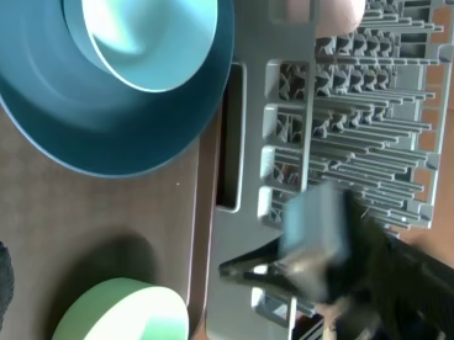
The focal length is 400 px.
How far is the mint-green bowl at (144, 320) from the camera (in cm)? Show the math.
Physical span ≈ 9.5 cm
Opposite edges: (69, 309), (185, 309)
Span in the image = 185 − 69 = 116 px
Distance = focal length × physical span ÷ span in the image = 400 × 9.5 ÷ 116 = 32.8 cm
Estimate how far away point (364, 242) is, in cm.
15.1
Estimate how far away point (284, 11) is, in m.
0.354
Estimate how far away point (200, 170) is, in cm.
39.9
